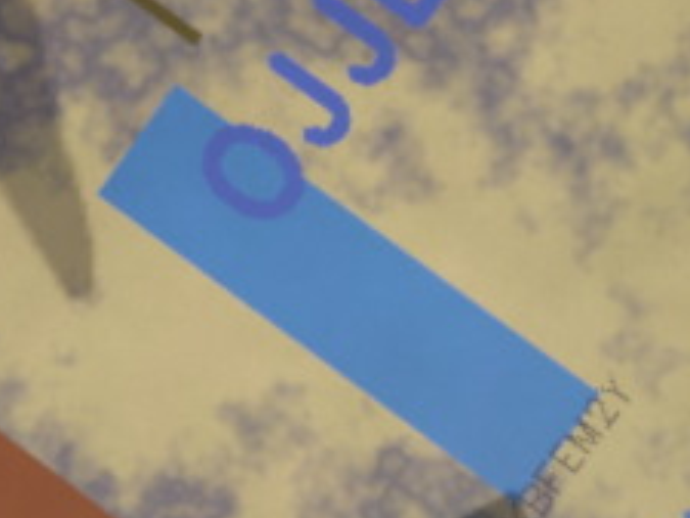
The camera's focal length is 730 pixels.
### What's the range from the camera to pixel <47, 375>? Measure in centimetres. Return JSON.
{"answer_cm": 13.6}

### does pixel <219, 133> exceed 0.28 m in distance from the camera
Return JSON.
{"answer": false}

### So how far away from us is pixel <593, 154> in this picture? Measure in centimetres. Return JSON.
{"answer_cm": 11.8}

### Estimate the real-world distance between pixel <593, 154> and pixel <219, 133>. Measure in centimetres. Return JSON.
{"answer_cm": 6.4}

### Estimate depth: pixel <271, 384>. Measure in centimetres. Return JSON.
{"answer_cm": 12.9}

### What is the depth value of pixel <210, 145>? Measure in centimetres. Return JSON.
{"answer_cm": 12.9}

